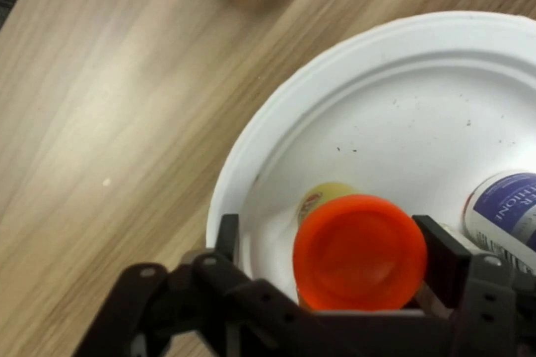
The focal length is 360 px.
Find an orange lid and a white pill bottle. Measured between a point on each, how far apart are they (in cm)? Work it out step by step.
Orange lid: pixel (358, 244), depth ≈ 13.6 cm
White pill bottle: pixel (519, 206), depth ≈ 15.0 cm
Gap across the image ≈ 7.1 cm
Depth gap = 15.0 - 13.6 = 1.4 cm
Distance = √(gap across the image² + depth gap²) = √(7.1² + 1.4²) = 7.2 cm
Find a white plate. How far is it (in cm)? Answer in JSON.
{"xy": [429, 107], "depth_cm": 17.6}
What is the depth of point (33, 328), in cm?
20.9
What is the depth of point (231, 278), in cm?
10.8
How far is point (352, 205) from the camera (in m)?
0.132
